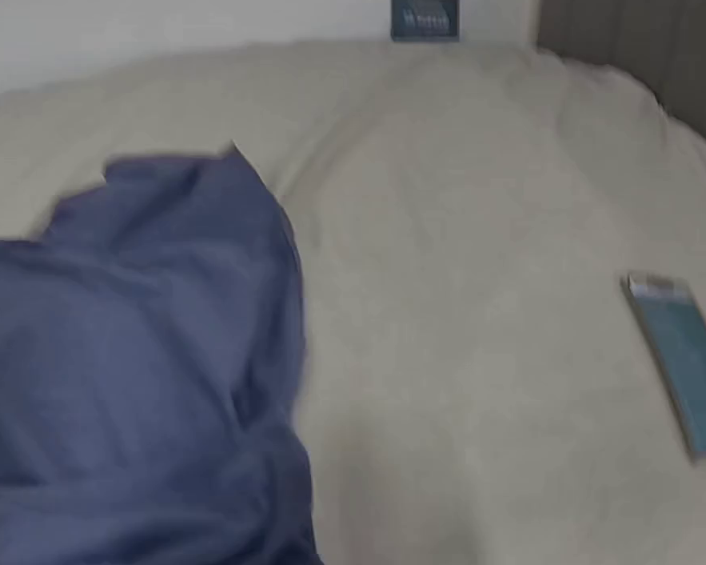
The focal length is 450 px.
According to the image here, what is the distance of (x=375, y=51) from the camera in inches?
32.82

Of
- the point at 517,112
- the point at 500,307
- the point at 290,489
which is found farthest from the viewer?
the point at 517,112

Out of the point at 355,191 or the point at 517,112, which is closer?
the point at 355,191

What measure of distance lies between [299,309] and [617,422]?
221 mm

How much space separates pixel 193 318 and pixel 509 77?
0.706 meters

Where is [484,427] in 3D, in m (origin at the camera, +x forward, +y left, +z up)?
(0.248, -0.078, -0.079)

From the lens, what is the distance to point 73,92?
73.8 cm

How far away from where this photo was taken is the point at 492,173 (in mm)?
455

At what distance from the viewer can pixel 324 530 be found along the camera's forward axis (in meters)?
0.194

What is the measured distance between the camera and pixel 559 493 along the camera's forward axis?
8.76 inches

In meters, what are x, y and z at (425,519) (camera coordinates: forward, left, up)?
(0.204, -0.040, -0.114)

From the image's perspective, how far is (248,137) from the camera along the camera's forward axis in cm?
48.9

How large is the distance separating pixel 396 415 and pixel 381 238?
0.514ft

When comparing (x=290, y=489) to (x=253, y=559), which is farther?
(x=290, y=489)

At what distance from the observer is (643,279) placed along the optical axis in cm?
36.5

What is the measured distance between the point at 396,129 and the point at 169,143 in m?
0.253

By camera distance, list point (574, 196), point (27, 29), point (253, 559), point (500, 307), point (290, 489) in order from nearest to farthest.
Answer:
point (253, 559), point (290, 489), point (500, 307), point (574, 196), point (27, 29)

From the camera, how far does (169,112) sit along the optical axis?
0.569m

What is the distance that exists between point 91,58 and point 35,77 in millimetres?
158

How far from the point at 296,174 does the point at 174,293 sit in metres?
0.189

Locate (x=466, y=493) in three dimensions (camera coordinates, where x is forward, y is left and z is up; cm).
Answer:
(21.7, -6.3, -10.6)

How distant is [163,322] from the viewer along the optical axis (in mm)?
263

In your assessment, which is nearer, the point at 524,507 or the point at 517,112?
the point at 524,507
